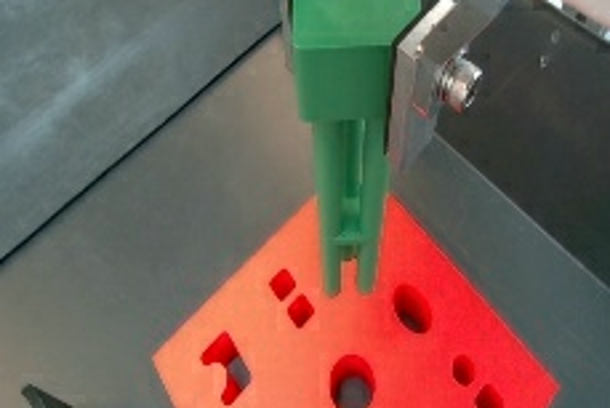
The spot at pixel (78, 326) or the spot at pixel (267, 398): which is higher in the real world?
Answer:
The spot at pixel (267, 398).
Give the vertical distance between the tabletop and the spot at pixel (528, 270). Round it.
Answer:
0 centimeters.
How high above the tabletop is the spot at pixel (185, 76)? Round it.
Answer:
2 centimeters.
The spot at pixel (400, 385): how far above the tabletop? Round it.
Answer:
5 centimeters.
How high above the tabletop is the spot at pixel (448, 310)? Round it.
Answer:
5 centimeters.
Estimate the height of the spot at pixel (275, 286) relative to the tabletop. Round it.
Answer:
4 centimeters.
